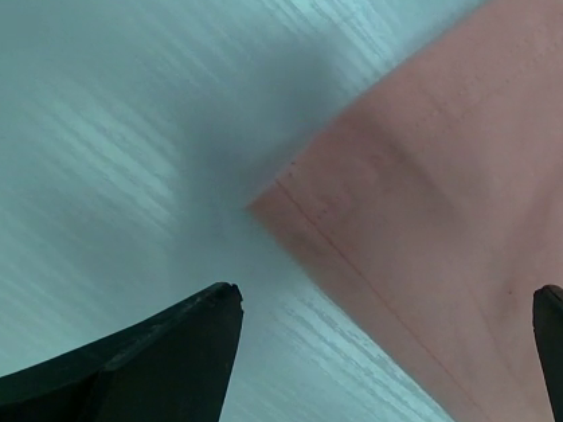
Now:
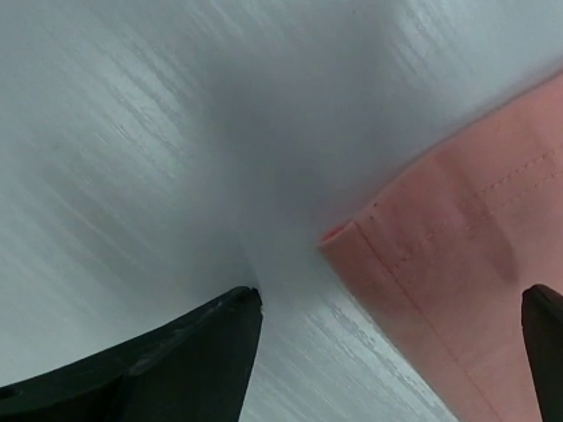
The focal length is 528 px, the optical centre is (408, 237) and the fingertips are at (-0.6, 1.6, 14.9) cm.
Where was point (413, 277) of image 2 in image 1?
[335, 227]
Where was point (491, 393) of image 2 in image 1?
[426, 337]
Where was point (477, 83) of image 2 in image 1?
[373, 49]
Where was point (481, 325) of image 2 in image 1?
[404, 270]
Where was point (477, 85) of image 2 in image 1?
[373, 51]
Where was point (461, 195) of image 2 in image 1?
[368, 151]
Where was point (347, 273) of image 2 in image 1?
[273, 227]
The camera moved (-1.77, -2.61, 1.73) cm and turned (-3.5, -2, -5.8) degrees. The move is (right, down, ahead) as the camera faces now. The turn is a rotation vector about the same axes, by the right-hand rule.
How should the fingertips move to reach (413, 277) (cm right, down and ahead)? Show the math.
Match in image 1: (335, 227)
Lens distortion: small
Corrected for the turn = (335, 227) rotated by (3.5, 2, 5.8) degrees = (356, 188)
Parallax in y = 188 - 277 = -89 px
Pixels from centre = 188 - 237 = -49 px
Depth = (focal length * move down - pixels from centre * move ahead) / parallax = (528 * (-2.61) - (-49) * 1.73) / (-89) = (-1378.08 - (-84.77)) / (-89) = -1293.31 / (-89) = 14.5 cm
Right of the camera = (x - centre x) * depth / focal length = (413 - 408) * 14.5 / 528 = 0.1 cm
Down from the camera = (y - centre y) * depth / focal length = (277 - 237) * 14.5 / 528 = 1.1 cm
From the fingertips = (right, down, depth) - fingertips = (0.1, 1.1, 14.5) - (-0.6, 1.6, 14.9) = (0.7, -0.5, -0.4) cm
Between the fingers? yes
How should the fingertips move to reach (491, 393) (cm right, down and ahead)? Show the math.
Match in image 1: (426, 337)
Lens distortion: small
Corrected for the turn = (426, 337) rotated by (3.5, 2, 5.8) degrees = (436, 306)
Parallax in y = 306 - 393 = -87 px
Pixels from centre = 306 - 237 = 69 px
Depth = (focal length * move down - pixels from centre * move ahead) / parallax = (528 * (-2.61) - 69 * 1.73) / (-87) = (-1378.08 - 119.37) / (-87) = -1497.45 / (-87) = 17.2 cm
Right of the camera = (x - centre x) * depth / focal length = (491 - 408) * 17.2 / 528 = 2.7 cm
Down from the camera = (y - centre y) * depth / focal length = (393 - 237) * 17.2 / 528 = 5.1 cm
From the fingertips = (right, down, depth) - fingertips = (2.7, 5.1, 17.2) - (-0.6, 1.6, 14.9) = (3.3, 3.5, 2.3) cm
Between the fingers? no
